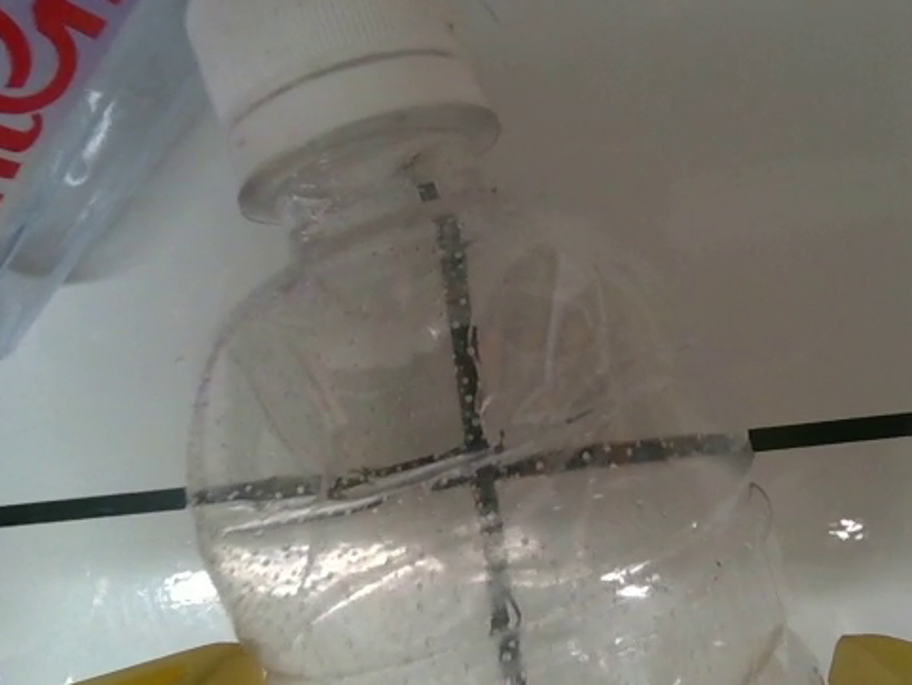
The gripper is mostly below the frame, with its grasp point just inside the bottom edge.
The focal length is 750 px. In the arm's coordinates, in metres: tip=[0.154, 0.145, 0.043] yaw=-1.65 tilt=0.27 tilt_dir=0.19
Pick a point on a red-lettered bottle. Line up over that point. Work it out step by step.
Red-lettered bottle: at (36, 150)
Spot straight below the gripper: (545, 679)
Error right in the image ~ -0.056 m
Error up in the image ~ 0.065 m
Image right, in the arm's axes = (cos(yaw), sin(yaw)) = (cos(-1.65), sin(-1.65)) = (-0.079, -0.997)
Image up, in the arm's axes = (-sin(yaw), cos(yaw)) = (0.997, -0.079)
Move = error right * image right + error up * image up = -0.056 * (-0.079, -0.997) + 0.065 * (0.997, -0.079) = (0.069, 0.051) m
Goal = tip + move = (0.154, 0.145) + (0.069, 0.051) = (0.223, 0.196) m
Length of the move = sqrt(0.069**2 + 0.051**2) = 0.086 m
Lined up before moving (within 0.02 m)? 0.086 >= 0.02, so no
